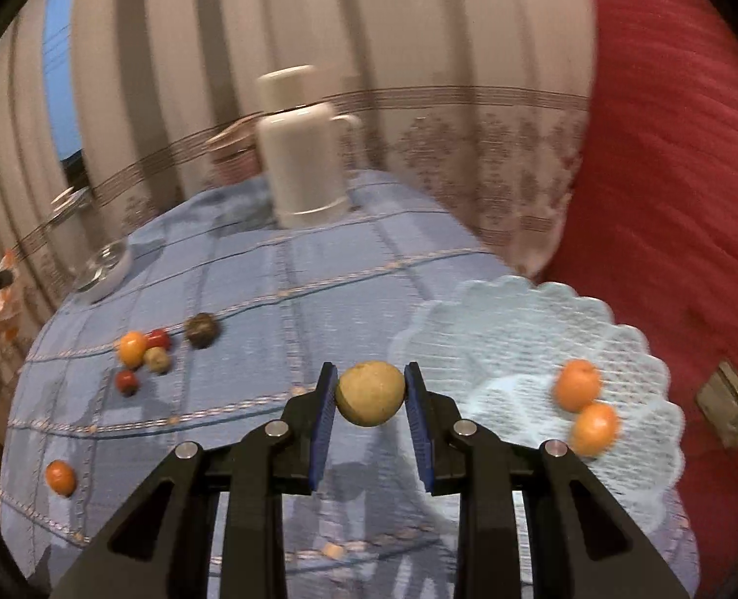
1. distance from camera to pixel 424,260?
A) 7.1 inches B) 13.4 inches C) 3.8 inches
B
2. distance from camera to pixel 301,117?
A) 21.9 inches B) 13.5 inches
B
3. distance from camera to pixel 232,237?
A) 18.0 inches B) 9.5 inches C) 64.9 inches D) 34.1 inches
A
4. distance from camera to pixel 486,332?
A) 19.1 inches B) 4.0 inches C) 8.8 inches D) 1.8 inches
C
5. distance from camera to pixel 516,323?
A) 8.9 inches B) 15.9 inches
A
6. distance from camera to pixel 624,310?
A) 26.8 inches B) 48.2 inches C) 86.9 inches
A
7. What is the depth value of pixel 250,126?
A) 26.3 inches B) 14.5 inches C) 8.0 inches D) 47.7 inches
B
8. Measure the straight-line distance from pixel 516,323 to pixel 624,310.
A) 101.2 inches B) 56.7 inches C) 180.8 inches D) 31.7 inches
D
